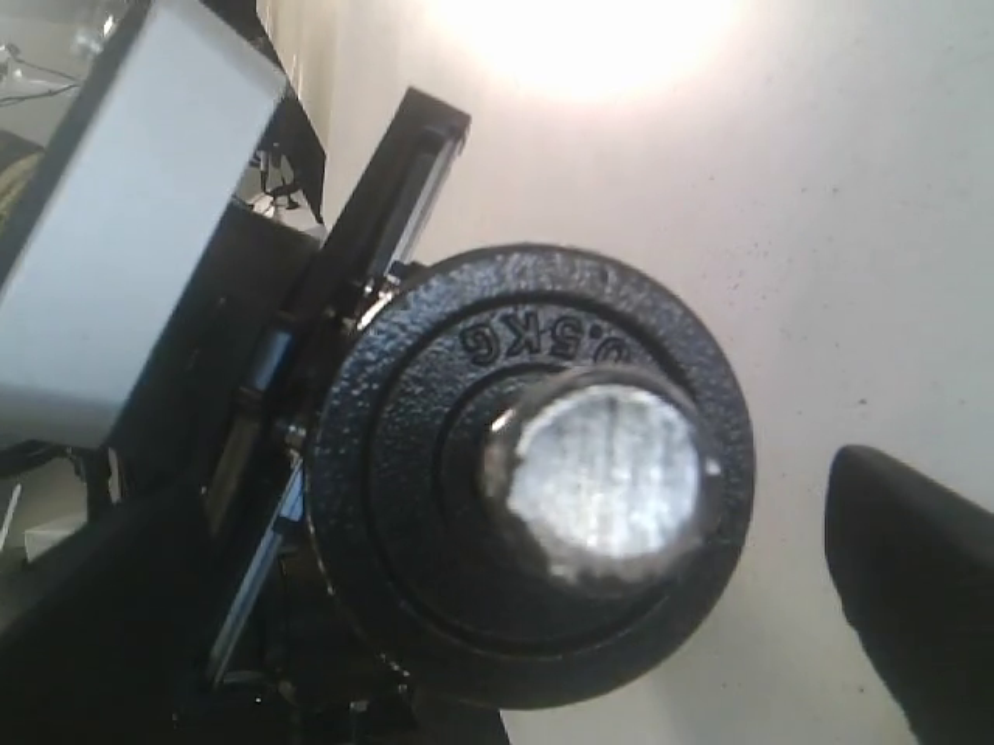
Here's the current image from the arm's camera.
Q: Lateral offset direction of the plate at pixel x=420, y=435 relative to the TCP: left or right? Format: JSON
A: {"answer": "left"}
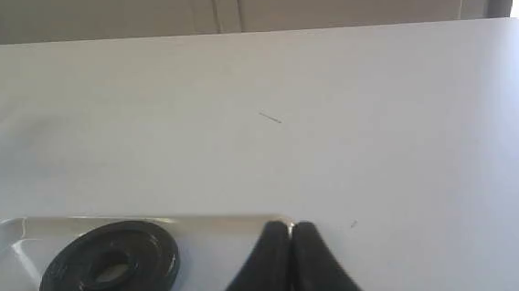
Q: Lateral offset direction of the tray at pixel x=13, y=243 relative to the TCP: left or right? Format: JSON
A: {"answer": "left"}
